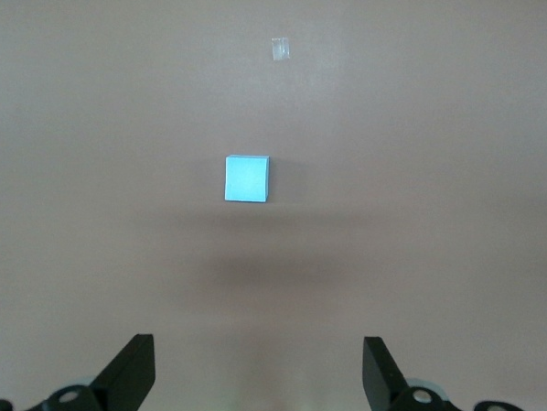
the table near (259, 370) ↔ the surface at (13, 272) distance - 45.8 cm
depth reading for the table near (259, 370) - 63.8 cm
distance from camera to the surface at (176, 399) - 65.4 cm
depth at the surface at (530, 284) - 59.0 cm
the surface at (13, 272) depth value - 61.1 cm
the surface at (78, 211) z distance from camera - 58.5 cm
